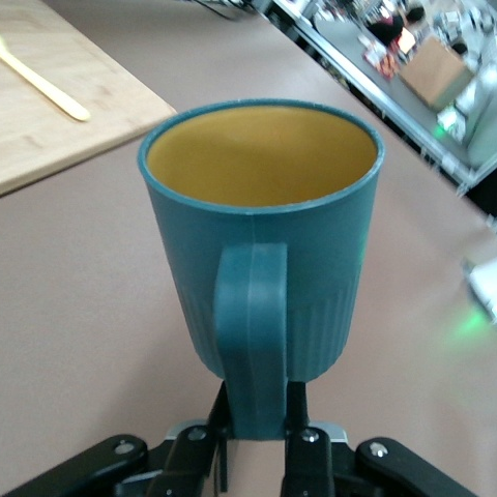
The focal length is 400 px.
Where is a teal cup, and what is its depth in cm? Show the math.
Location: (260, 185)
Edges: (244, 101), (325, 369)
Size in the image = sqrt((325 - 244)^2 + (369 - 101)^2) = 280 px
Real size: about 11.0 cm
Distance from the camera = focal length * real size / size in the image = 400 * 11.0 / 280 = 15.7 cm
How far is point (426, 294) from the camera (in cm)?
71.9
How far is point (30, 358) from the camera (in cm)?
26.6
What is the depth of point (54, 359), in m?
0.275
